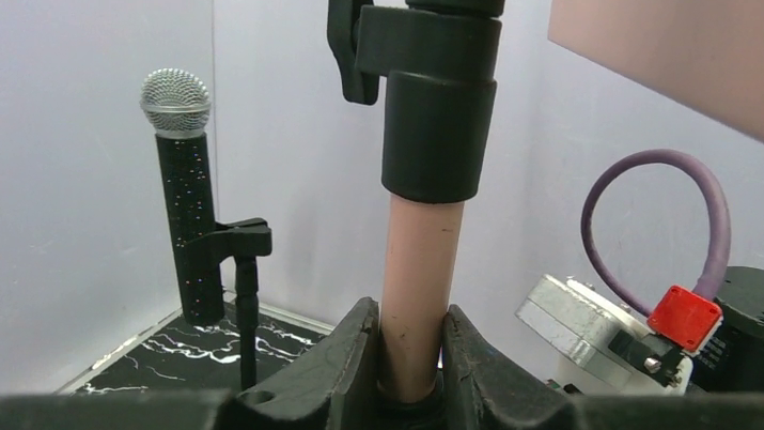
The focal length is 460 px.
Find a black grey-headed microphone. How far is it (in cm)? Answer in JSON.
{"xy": [173, 91], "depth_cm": 35.2}
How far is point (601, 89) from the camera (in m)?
0.507
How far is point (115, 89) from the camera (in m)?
0.501
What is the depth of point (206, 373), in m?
0.566
